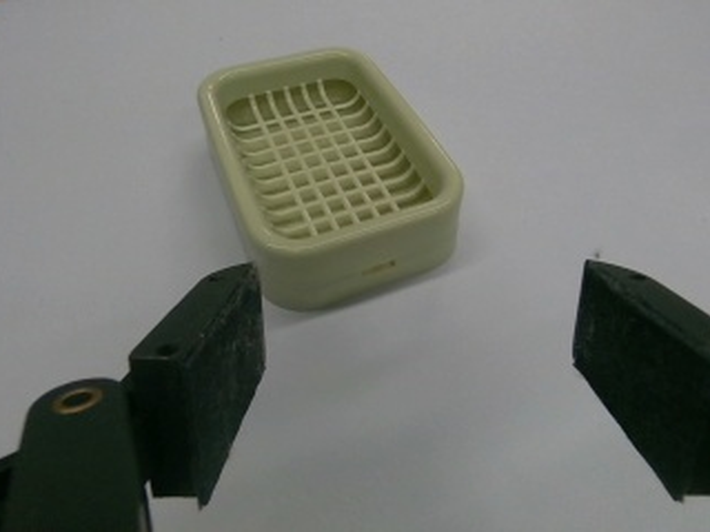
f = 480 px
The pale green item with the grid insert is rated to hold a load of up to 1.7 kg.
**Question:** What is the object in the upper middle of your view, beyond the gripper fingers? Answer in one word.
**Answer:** Dish

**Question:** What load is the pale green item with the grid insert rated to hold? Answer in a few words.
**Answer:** Up to 1.7 kg

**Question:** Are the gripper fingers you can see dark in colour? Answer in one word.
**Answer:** Yes

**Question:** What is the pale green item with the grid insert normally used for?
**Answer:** Holding a bar of soap

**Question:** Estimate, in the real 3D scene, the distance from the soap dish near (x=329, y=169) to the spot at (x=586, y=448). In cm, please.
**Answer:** Approx. 14.4 centimeters

